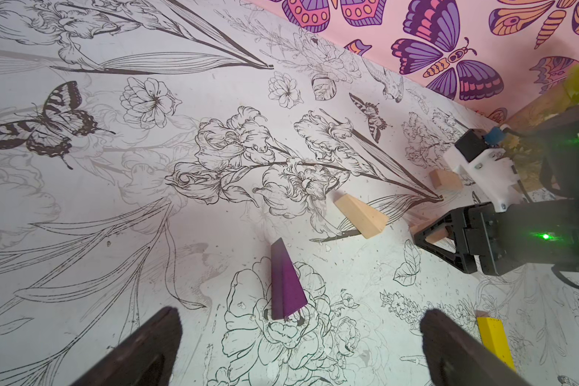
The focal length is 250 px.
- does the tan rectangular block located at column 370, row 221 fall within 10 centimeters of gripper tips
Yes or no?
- no
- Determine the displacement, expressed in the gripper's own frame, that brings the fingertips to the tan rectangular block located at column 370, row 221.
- right: 7.9 centimeters, down: 8.4 centimeters, forward: 18.0 centimeters
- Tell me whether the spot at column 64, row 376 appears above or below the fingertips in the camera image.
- below
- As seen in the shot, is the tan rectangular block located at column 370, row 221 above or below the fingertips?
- above
